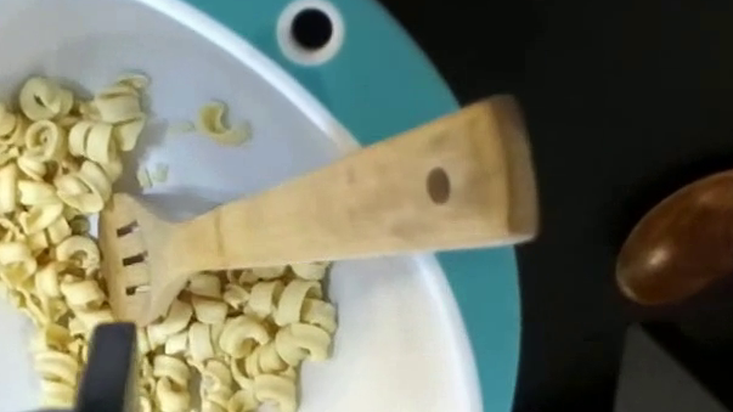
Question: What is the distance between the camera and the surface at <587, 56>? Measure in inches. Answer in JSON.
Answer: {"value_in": 14.0}

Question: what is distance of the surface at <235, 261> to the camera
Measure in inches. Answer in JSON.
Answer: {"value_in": 10.5}

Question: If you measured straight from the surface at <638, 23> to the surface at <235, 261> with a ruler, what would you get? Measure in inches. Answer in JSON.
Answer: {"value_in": 7.0}

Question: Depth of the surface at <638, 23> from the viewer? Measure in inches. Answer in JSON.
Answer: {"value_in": 13.7}

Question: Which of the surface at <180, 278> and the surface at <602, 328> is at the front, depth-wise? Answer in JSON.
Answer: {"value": "surface at <180, 278>"}

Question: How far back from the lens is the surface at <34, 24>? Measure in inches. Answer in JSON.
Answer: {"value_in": 12.9}

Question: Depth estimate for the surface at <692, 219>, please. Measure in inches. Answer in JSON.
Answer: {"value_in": 14.1}

